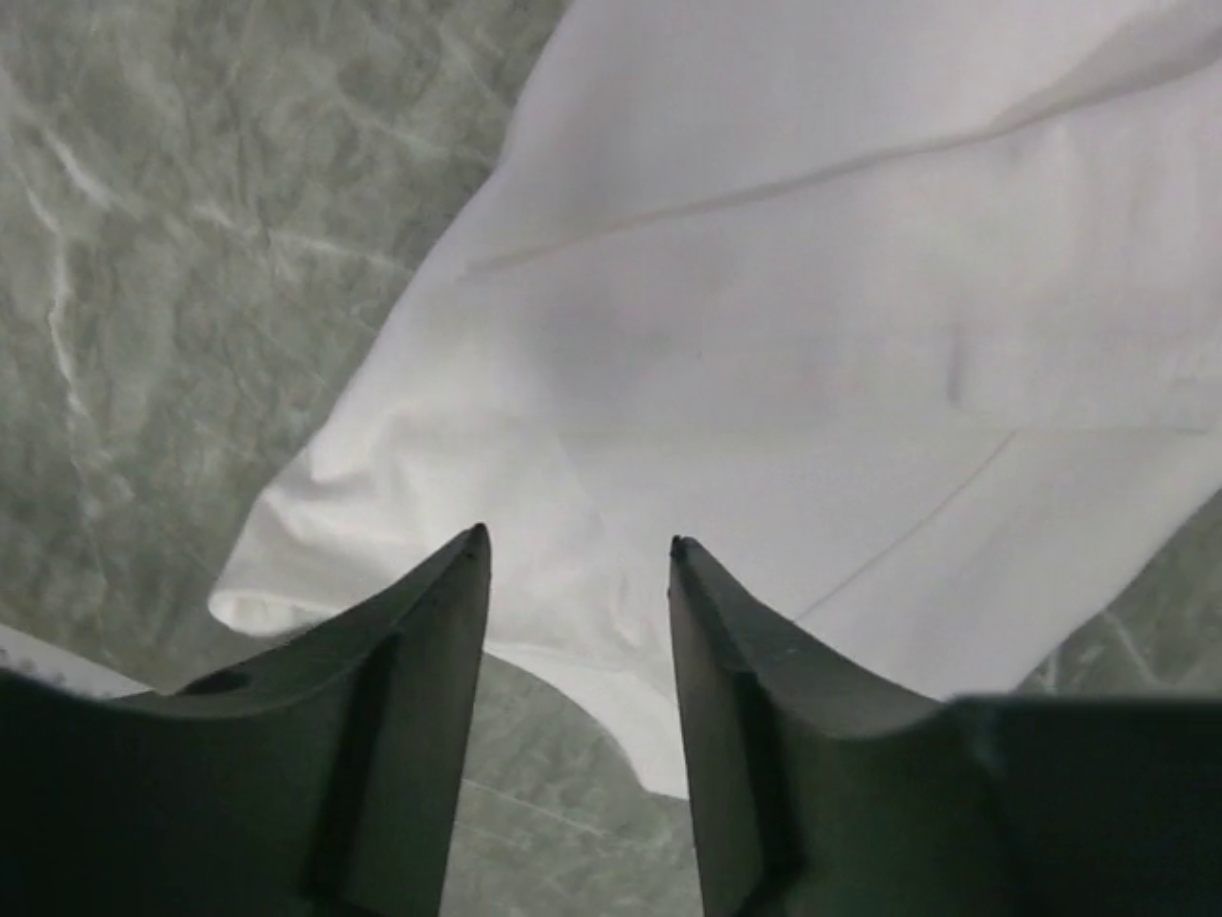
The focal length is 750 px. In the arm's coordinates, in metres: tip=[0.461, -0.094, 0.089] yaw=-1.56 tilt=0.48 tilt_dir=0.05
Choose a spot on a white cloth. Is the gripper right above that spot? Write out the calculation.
White cloth: at (833, 291)
Spot straight below the gripper: (595, 424)
Gap right in the image ≈ 0.064 m
Gap up in the image ≈ 0.039 m
Image right, in the arm's axes = (cos(yaw), sin(yaw)) = (cos(-1.56), sin(-1.56)) = (0.011, -1.000)
Image up, in the arm's axes = (-sin(yaw), cos(yaw)) = (1.000, 0.011)
Move = gap right × image right + gap up × image up = 0.064 × (0.011, -1.000) + 0.039 × (1.000, 0.011) = (0.040, -0.064) m
New position = tip + move = (0.461, -0.094) + (0.040, -0.064) = (0.501, -0.158) m
Length of the move = √(0.040² + (-0.064)²) = 0.075 m
Lined up (within 0.02 m)? 0.075 ≥ 0.02, so no
